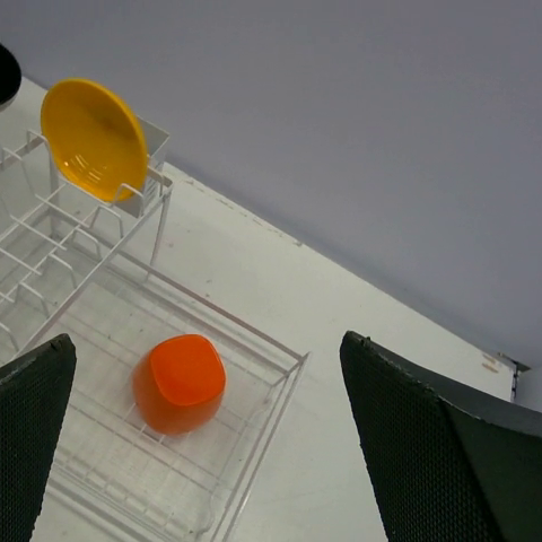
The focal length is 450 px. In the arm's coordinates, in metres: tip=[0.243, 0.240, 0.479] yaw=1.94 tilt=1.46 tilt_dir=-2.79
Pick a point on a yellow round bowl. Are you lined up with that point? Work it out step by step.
Yellow round bowl: at (92, 130)
Going straight down, the gripper lands at: (121, 502)
Offset right in the picture ≈ -0.084 m
Offset up in the picture ≈ 0.317 m
Picture right, in the arm's axes = (cos(yaw), sin(yaw)) = (cos(1.94), sin(1.94)) = (-0.361, 0.933)
Picture up, in the arm's axes = (-sin(yaw), cos(yaw)) = (-0.933, -0.361)
Move = offset right × picture right + offset up × picture up = -0.084 × (-0.361, 0.933) + 0.317 × (-0.933, -0.361) = (-0.265, -0.193) m
Target = tip + move = (0.243, 0.240) + (-0.265, -0.193) = (-0.022, 0.047) m
Length of the move = √((-0.265)² + (-0.193)²) = 0.328 m
Lined up (within 0.02 m)? 0.328 ≥ 0.02, so no
